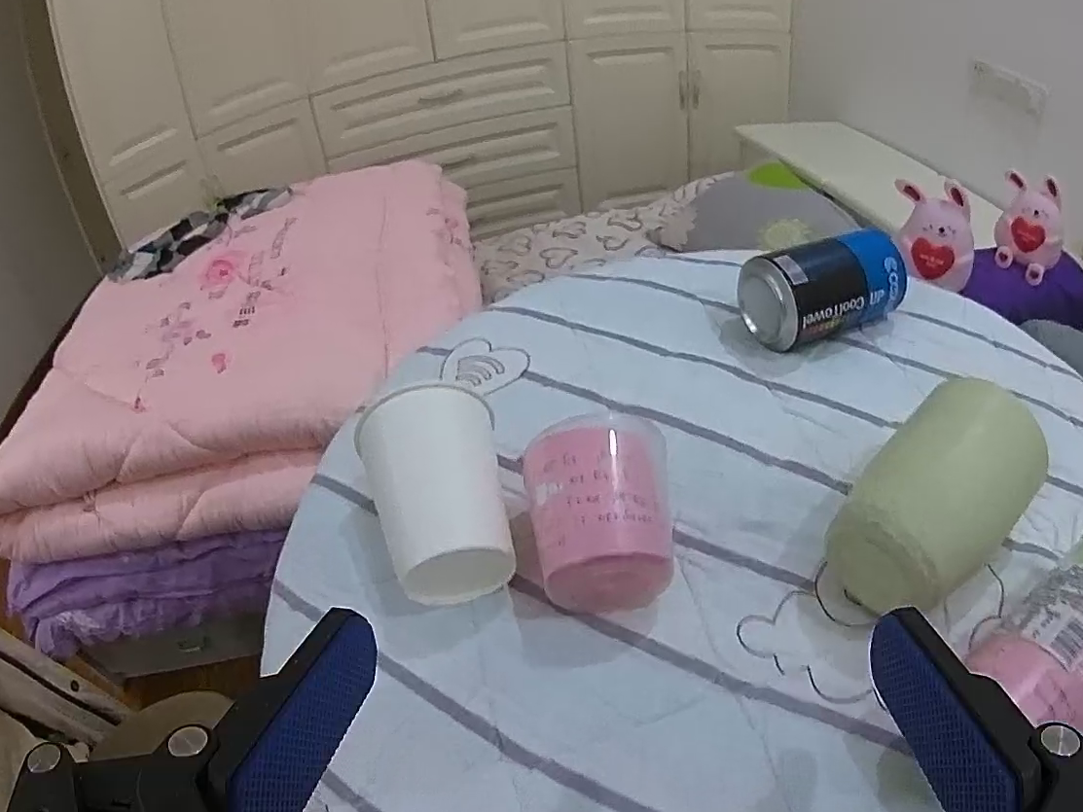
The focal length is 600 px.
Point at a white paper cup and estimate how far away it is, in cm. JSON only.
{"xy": [424, 443], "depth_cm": 25.5}
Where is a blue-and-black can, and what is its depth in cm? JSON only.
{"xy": [803, 294], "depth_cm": 34.8}
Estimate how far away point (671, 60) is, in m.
1.651
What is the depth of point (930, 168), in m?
1.328
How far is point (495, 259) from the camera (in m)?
1.389
